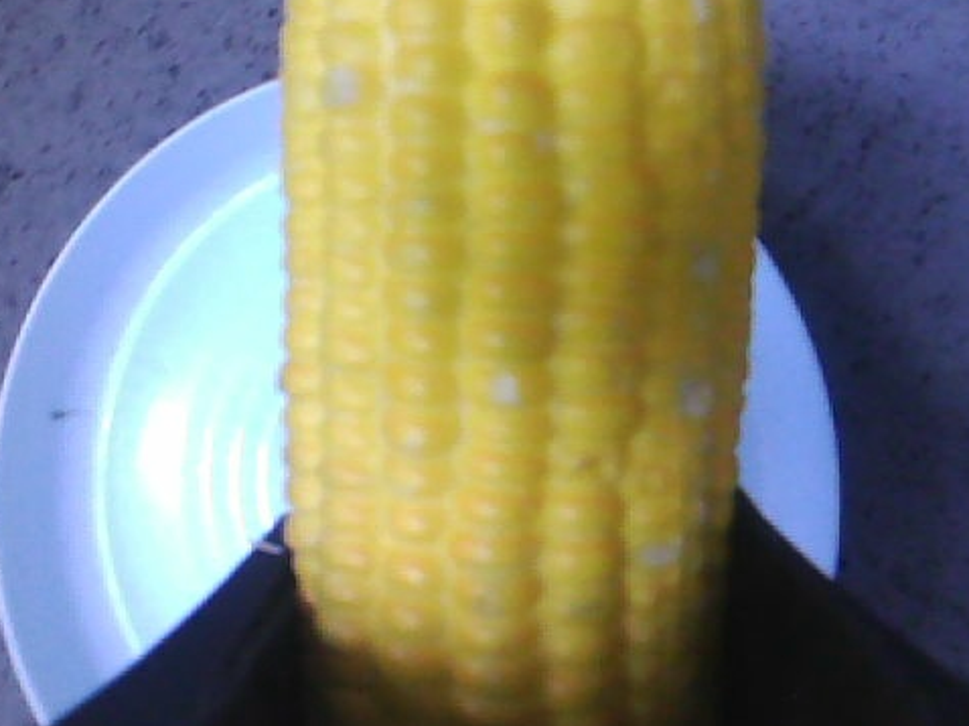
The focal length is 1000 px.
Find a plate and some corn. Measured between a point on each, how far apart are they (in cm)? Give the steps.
Plate: at (136, 463), depth ≈ 24.0 cm
Corn: at (519, 45), depth ≈ 8.1 cm
Offset across the image ≈ 10.6 cm
Depth offset = 24.0 − 8.1 = 15.9 cm
Straight-line distance = √(offset across the image² + depth offset²) = √(10.6² + 15.9²) = 19.1 cm
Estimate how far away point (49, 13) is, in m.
0.259
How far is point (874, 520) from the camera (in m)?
0.227
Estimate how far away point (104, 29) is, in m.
0.257
